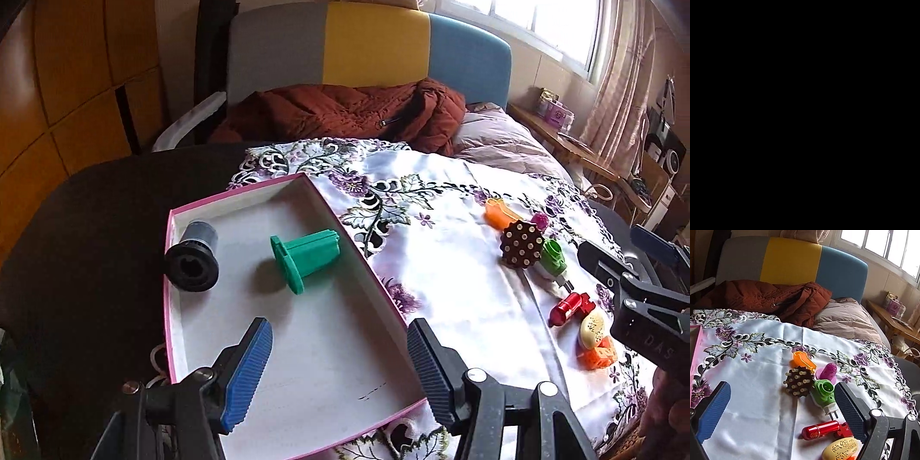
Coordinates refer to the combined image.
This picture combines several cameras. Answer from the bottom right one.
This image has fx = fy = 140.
> Ranking the white floral cloth at [760, 400] and the wooden side table at [895, 323] by distance from the camera, which comes out farther?
wooden side table
> The rust-brown quilted jacket at [764, 300] or the spot at pixel [888, 412]: which one is farther away from the camera?
rust-brown quilted jacket at [764, 300]
> does the spot at pixel [792, 273] exceed 20 in in distance from the camera
Answer yes or no.
yes
> How far is the green plug at [823, 392] from where the picture was taken in inches?
10.5
> I'm trying to tell which is farther from the camera, the red cylinder at [821, 429] or the pink-rimmed white box at [695, 349].
pink-rimmed white box
> Range to the brown studded ball at [799, 381] in inches?
10.6
